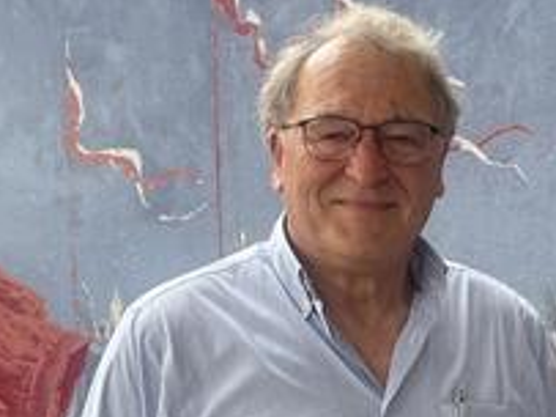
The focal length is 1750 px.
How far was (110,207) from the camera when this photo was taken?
2716 mm

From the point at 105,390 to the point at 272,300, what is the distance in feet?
0.59

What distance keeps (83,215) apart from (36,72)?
228 millimetres

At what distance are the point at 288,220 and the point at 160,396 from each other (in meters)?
0.21

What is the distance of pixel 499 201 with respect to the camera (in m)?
2.85

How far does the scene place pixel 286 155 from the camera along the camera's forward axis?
1685mm

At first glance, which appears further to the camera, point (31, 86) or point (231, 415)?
point (31, 86)

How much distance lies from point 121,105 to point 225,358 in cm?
110

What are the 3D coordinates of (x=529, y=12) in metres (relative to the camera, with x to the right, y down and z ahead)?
(0.41, -0.32, 2.83)

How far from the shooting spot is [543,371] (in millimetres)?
1794

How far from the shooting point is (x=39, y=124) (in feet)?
8.81

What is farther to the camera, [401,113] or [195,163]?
[195,163]

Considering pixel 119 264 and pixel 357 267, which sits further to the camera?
pixel 119 264

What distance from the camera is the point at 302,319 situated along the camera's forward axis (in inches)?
66.2

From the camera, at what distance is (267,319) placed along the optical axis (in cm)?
168

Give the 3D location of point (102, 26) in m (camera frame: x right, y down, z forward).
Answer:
(-0.27, -0.28, 2.69)

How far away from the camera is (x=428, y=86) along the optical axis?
65.5 inches

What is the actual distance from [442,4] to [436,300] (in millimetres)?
1142

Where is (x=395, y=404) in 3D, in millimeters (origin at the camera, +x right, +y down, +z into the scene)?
(113, 187, 1672)

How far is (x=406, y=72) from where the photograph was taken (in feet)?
5.43

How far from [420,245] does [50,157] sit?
104 centimetres
